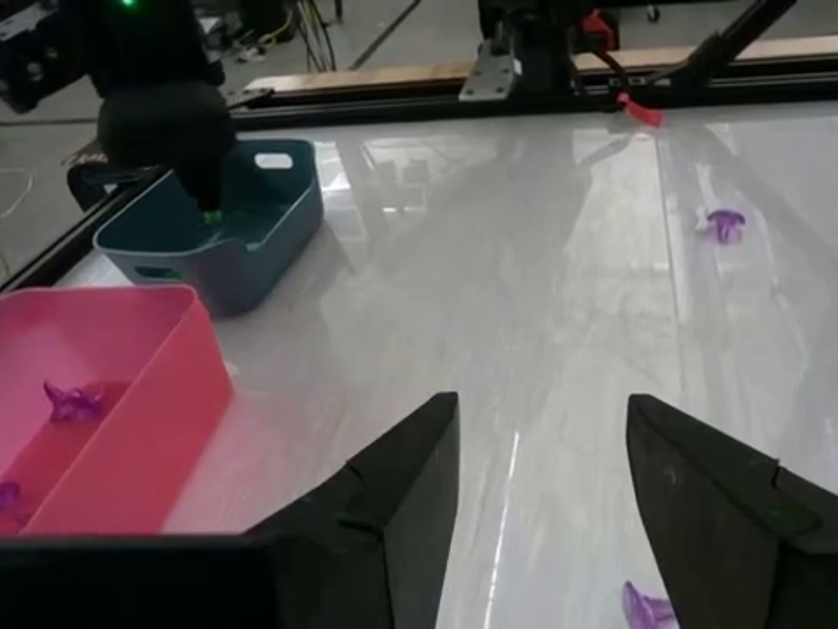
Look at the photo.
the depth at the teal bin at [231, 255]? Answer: roughly 34.5 centimeters
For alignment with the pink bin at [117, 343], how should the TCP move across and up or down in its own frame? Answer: left by 22.6 centimeters and down by 6.7 centimeters
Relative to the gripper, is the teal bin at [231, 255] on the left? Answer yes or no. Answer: yes
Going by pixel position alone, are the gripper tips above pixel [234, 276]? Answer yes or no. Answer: no
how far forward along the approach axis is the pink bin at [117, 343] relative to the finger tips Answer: roughly 20.0 centimeters
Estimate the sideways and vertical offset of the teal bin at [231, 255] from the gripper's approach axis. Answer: left by 17.2 centimeters and down by 2.6 centimeters
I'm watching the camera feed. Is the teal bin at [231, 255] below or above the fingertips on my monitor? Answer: above
